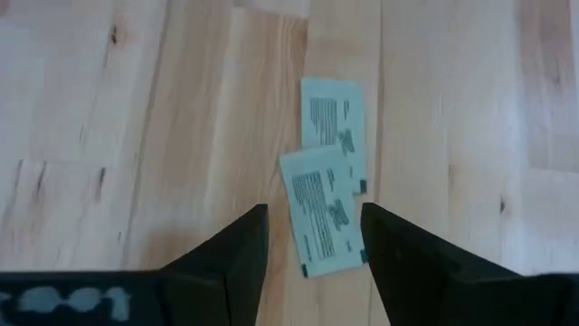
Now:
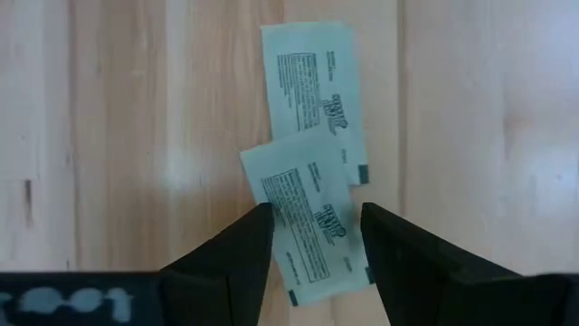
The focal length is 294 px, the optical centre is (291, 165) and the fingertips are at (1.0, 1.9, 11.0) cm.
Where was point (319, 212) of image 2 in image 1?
[332, 204]
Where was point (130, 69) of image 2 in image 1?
[195, 99]
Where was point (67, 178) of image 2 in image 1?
[133, 170]
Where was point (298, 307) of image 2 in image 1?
[308, 278]
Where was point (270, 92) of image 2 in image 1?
[304, 121]
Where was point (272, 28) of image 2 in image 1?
[309, 80]
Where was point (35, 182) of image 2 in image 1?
[109, 170]
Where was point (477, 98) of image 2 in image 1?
[435, 146]
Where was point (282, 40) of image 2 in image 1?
[316, 88]
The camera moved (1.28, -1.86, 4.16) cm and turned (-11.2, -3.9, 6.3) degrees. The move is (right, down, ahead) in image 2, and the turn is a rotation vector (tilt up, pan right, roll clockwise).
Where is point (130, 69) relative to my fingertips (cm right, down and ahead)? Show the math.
Same point in image 1: (195, 99)
Lens distortion: small
Without the rotation = (195, 99) rotated by (11.2, 3.9, -6.3) degrees = (201, 48)
Parallax in x = 201 − 130 = 71 px
Pixels from centre = 201 − 291 = -90 px
Depth = (focal length × move right − pixels from centre × move ahead) ÷ parallax = (294 × 1.28 − (-90) × 4.16) ÷ 71 = (376.32 − (-374.4)) ÷ 71 = 750.72 ÷ 71 = 10.6 cm
Right of the camera = (x − centre x) × depth ÷ focal length = (130 − 291) × 10.6 ÷ 294 = -5.8 cm
Down from the camera = (y − centre y) × depth ÷ focal length = (69 − 165) × 10.6 ÷ 294 = -3.5 cm
Offset = (right, down, depth) − fingertips = (-5.8, -3.5, 10.6) − (1.0, 1.9, 11.0) = (-6.8, -5.4, -0.4) cm
Is that point where the fingertips would close? no
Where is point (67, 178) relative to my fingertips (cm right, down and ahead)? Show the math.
Same point in image 1: (133, 170)
Lens distortion: small
Without the rotation = (133, 170) rotated by (11.2, 3.9, -6.3) degrees = (155, 129)
Parallax in x = 155 − 67 = 88 px
Pixels from centre = 155 − 291 = -136 px
Depth = (focal length × move right − pixels from centre × move ahead) ÷ parallax = (294 × 1.28 − (-136) × 4.16) ÷ 88 = (376.32 − (-565.76)) ÷ 88 = 942.08 ÷ 88 = 10.7 cm
Right of the camera ≈ -8.3 cm
Down from the camera ≈ 0.5 cm
Offset = (right, down, depth) − fingertips = (-8.3, 0.5, 10.7) − (1.0, 1.9, 11.0) = (-9.3, -1.4, -0.3) cm
Is that point where the fingertips would close? no
